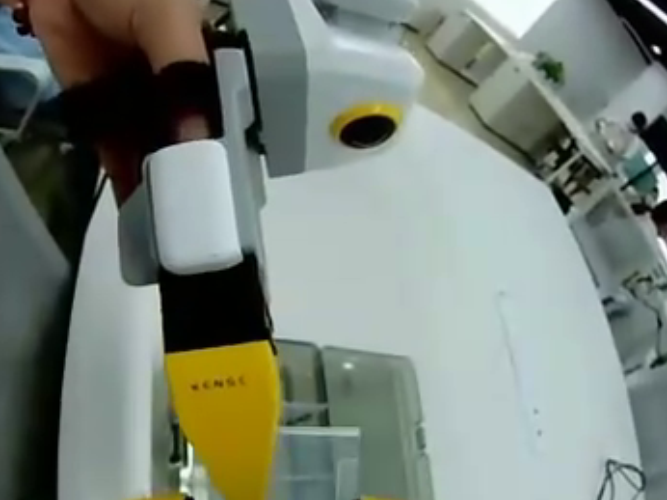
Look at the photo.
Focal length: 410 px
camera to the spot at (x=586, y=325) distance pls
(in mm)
813 millimeters

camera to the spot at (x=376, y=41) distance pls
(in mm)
133 millimeters

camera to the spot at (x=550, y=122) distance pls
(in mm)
3600 millimeters

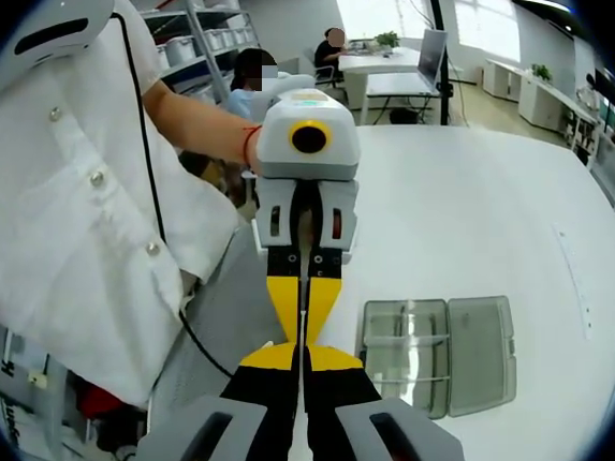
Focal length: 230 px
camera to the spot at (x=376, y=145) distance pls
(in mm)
600 millimeters

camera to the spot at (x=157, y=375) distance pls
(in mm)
158 millimeters

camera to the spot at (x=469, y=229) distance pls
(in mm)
356 millimeters

